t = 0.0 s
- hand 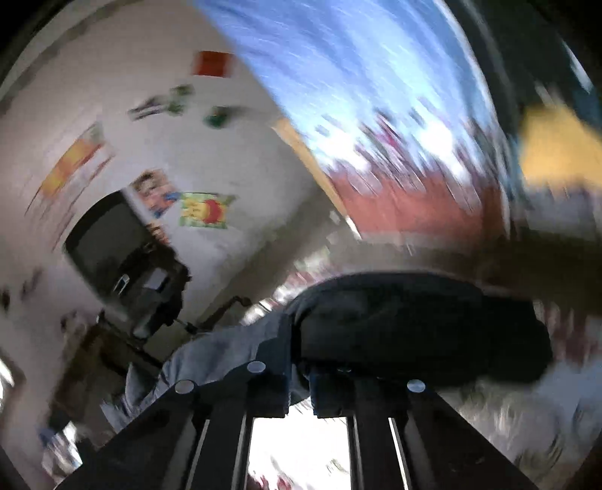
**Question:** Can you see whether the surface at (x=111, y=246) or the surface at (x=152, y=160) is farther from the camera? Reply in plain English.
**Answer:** It would be the surface at (x=152, y=160).

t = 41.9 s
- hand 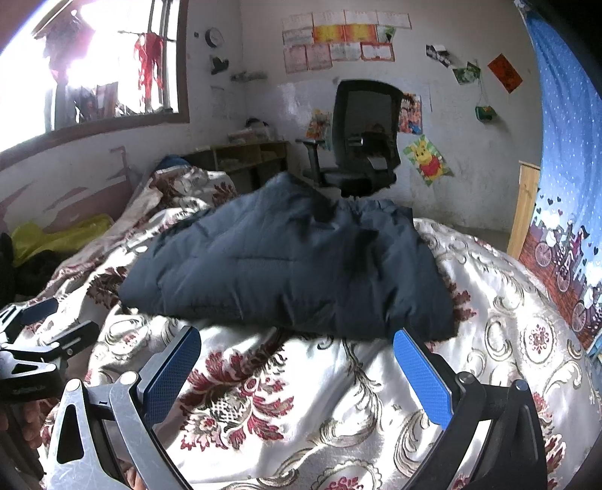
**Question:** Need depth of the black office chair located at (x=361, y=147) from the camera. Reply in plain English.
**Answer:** 40.1 inches, roughly.

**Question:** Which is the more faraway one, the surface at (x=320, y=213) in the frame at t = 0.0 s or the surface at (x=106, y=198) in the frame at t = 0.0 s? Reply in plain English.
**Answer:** I think the surface at (x=320, y=213) in the frame at t = 0.0 s.

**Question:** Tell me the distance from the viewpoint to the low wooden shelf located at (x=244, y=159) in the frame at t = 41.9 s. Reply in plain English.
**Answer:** 50.7 inches.

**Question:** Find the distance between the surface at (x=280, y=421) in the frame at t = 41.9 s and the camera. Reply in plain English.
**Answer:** The camera is 8.0 inches from the surface at (x=280, y=421) in the frame at t = 41.9 s.

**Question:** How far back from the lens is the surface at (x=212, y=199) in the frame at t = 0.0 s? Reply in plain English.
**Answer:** Looks like 66.5 inches.

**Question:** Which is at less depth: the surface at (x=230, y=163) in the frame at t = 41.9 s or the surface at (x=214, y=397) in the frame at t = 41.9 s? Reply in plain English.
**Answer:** The nearer one is the surface at (x=214, y=397) in the frame at t = 41.9 s.

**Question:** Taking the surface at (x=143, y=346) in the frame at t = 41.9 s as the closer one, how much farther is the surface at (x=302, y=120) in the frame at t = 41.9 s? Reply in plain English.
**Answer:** Roughly 58.4 inches.

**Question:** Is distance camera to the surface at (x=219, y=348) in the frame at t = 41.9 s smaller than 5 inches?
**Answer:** nope

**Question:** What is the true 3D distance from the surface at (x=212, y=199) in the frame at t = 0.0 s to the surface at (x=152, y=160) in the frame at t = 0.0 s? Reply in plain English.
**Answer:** Roughly 23.5 inches in a straight line.

